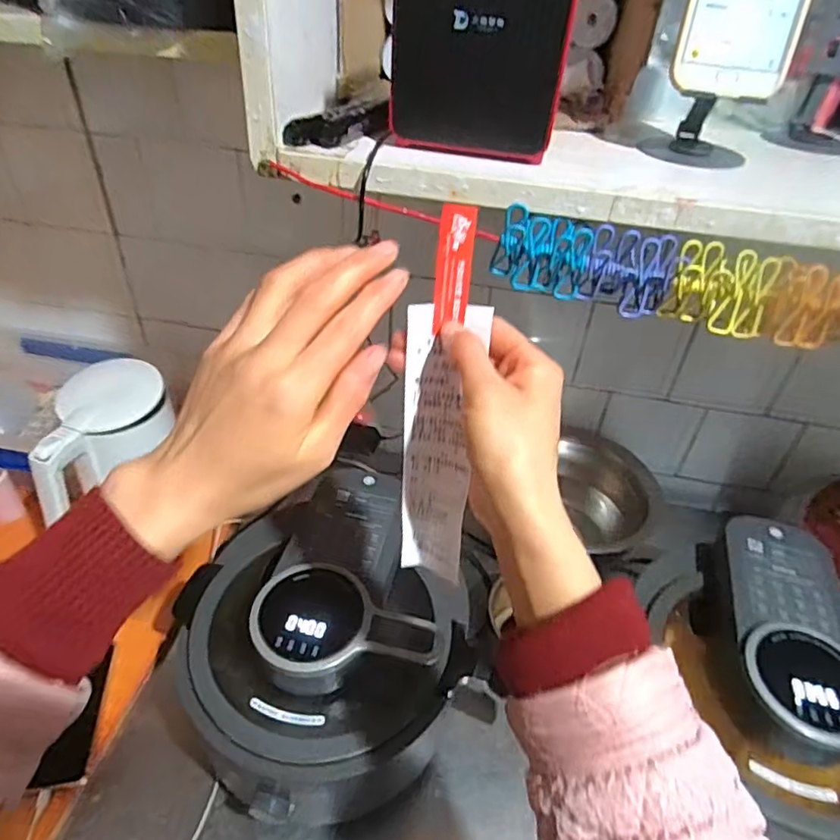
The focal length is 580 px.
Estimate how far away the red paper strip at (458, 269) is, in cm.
34.6
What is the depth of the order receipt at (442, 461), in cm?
37.3
